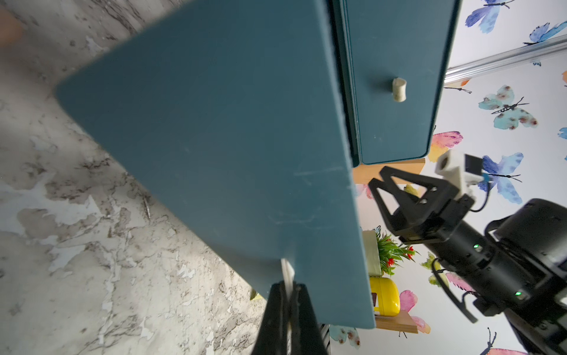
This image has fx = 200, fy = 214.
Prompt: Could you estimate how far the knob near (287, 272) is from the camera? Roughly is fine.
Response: 9 cm.

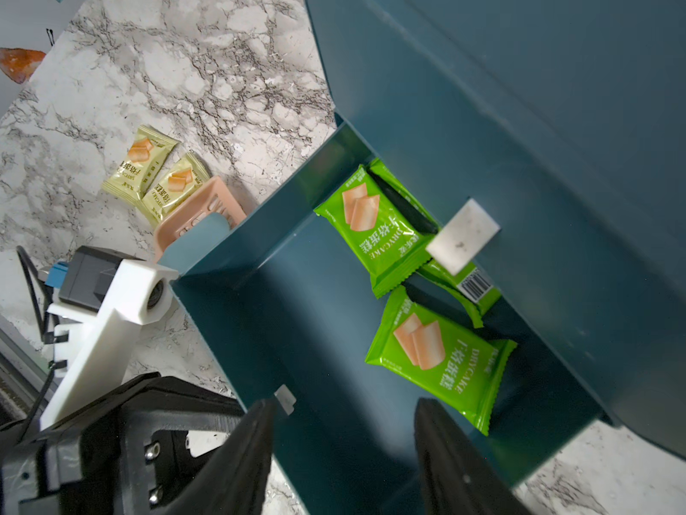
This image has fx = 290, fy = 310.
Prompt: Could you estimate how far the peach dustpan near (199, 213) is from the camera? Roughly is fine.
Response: 33 cm.

